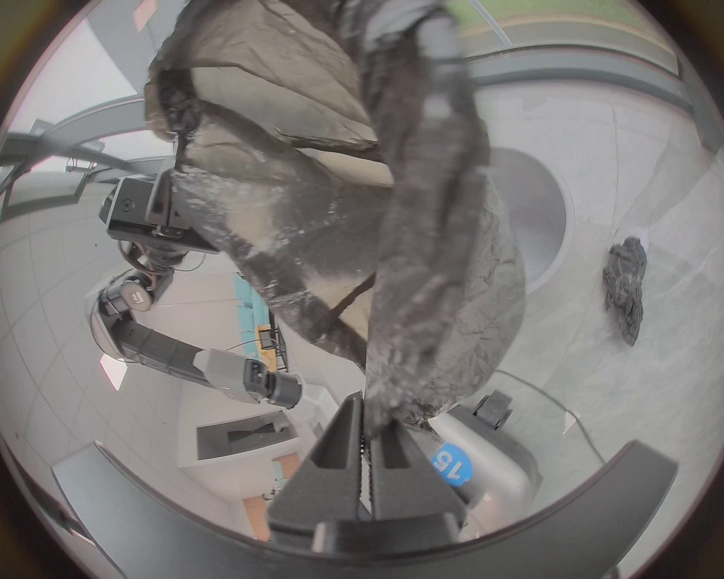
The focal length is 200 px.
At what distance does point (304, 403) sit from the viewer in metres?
0.41

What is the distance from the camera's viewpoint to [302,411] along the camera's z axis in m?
0.40

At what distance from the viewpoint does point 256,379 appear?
14.69 inches

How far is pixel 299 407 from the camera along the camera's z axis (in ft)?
1.33

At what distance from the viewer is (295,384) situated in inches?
16.50

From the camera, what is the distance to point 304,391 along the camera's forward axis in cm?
42.2
